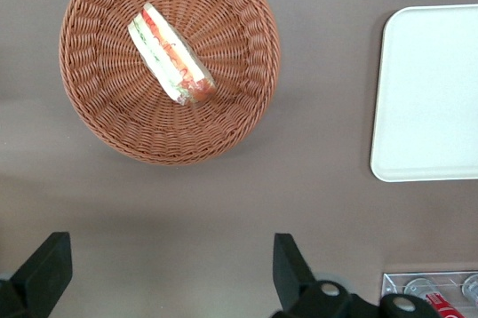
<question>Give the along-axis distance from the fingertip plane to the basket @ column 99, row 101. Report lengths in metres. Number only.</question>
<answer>0.350</answer>
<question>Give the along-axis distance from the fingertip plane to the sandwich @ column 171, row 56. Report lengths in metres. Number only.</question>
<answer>0.268</answer>
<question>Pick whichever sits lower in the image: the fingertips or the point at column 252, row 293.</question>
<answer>the point at column 252, row 293</answer>
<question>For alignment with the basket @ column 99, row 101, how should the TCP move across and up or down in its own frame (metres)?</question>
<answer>left: 0.133 and up: 0.034</answer>
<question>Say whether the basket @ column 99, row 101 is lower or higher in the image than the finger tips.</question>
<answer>higher</answer>
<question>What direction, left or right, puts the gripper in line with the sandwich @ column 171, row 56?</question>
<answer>left</answer>
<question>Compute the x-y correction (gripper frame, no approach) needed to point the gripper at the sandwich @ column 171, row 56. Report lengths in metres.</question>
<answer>left: 0.022 and up: 0.095</answer>
